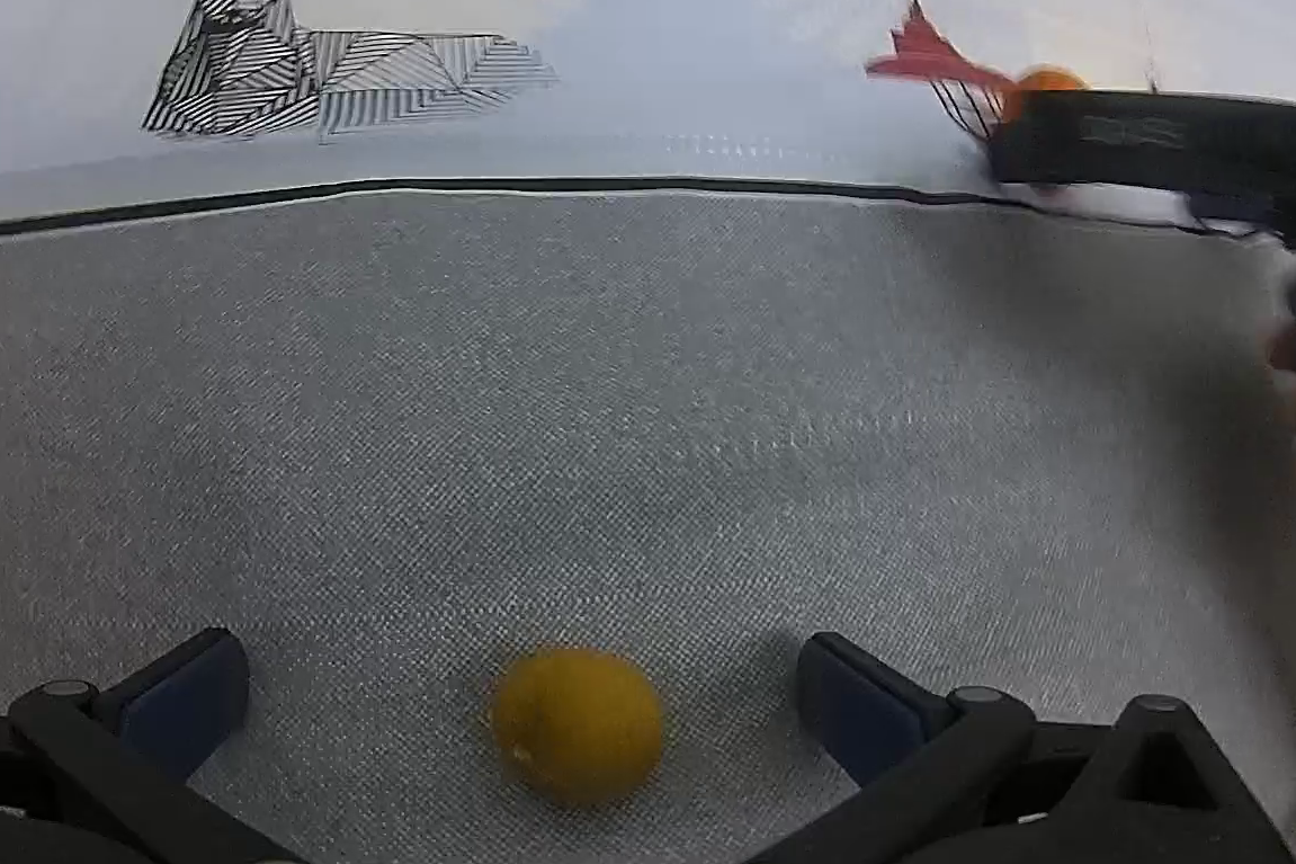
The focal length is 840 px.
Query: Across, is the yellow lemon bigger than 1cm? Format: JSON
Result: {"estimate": true}
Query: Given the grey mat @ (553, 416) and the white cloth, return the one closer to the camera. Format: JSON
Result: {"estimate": "grey mat"}
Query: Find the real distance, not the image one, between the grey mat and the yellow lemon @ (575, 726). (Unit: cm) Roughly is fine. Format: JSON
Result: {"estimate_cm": 7}
